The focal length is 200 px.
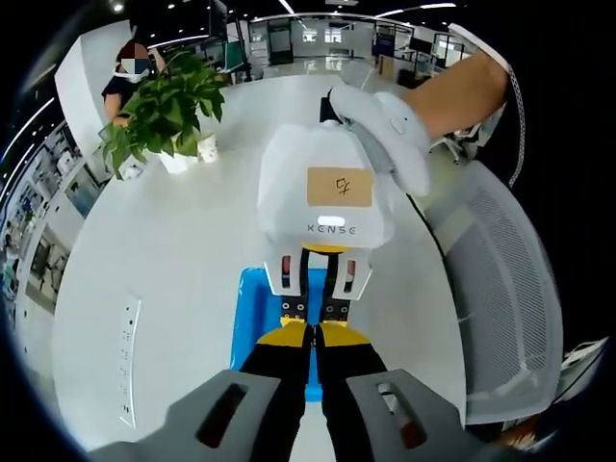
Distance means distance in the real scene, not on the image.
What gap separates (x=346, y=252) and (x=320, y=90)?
41.68 inches

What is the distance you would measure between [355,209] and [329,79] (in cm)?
143.3

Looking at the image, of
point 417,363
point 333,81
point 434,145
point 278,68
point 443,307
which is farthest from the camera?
point 278,68

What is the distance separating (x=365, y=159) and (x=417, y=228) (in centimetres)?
33.2

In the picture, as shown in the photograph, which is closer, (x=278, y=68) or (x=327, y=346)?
(x=327, y=346)

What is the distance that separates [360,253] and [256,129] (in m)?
0.633

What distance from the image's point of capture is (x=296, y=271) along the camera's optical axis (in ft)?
0.503

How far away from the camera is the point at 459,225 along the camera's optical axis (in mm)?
327

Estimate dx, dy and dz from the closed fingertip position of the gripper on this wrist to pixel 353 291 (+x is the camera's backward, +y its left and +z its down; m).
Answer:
(-0.040, -0.030, -0.012)

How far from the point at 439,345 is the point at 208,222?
1.553 ft

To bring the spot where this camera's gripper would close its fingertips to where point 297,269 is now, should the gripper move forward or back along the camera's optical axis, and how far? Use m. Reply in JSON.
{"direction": "forward", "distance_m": 0.038}

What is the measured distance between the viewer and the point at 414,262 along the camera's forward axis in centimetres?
31.4

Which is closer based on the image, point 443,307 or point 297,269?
point 297,269

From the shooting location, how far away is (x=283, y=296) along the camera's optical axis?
15.8cm

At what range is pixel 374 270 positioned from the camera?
310 millimetres

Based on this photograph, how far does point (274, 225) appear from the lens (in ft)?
0.266

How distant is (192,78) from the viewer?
1.031 ft

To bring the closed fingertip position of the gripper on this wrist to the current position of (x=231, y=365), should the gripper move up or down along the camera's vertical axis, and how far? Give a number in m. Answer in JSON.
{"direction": "down", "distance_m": 0.094}

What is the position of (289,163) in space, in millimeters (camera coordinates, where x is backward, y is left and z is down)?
(-80, 9, -29)

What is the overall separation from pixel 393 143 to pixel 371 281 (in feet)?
0.857

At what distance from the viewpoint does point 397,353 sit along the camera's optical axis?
232 mm

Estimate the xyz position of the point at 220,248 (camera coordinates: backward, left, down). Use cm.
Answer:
(-34.3, 16.5, 2.8)

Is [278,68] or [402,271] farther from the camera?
[278,68]

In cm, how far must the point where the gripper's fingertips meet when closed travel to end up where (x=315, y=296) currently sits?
17.3

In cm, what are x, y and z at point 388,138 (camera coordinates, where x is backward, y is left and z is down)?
(-7.0, -3.0, -3.8)

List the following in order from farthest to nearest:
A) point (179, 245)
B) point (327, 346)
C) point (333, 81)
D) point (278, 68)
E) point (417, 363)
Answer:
1. point (278, 68)
2. point (333, 81)
3. point (179, 245)
4. point (417, 363)
5. point (327, 346)

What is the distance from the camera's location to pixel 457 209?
0.322m
